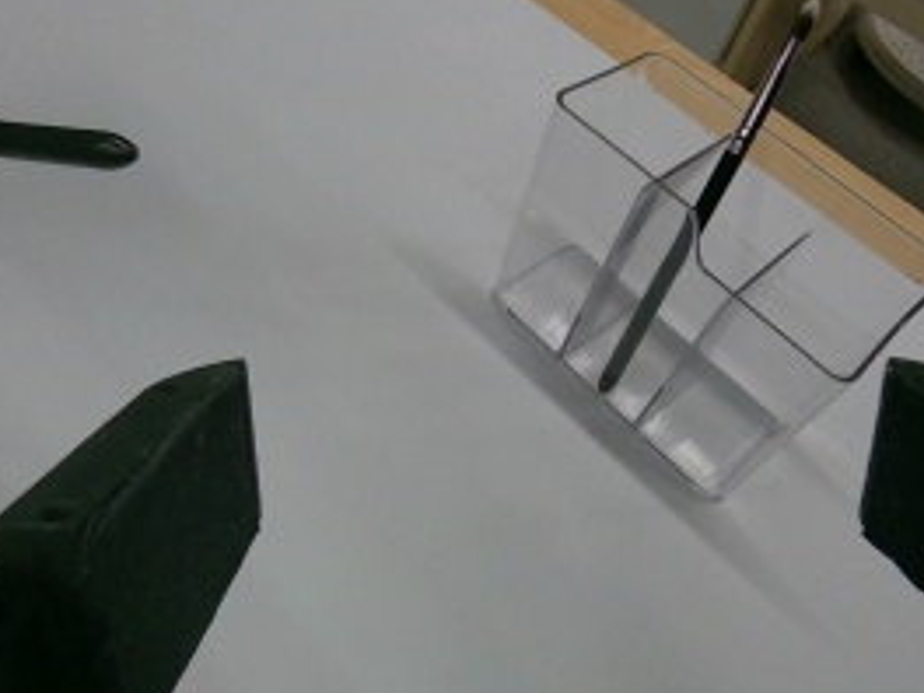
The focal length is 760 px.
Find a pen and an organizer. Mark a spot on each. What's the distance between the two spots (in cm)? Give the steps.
Pen: pixel (757, 110), depth: about 25.6 cm
Organizer: pixel (806, 278), depth: about 27.7 cm
Difference across the image: about 6.0 cm
Depth difference = 27.7 - 25.6 = 2.1 cm
Straight-line distance = sqrt(difference across the image^2 + depth difference^2) = sqrt(6.0^2 + 2.1^2) = 6.4 cm
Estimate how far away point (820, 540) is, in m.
0.289
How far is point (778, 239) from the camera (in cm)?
27.8
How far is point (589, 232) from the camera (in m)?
0.264
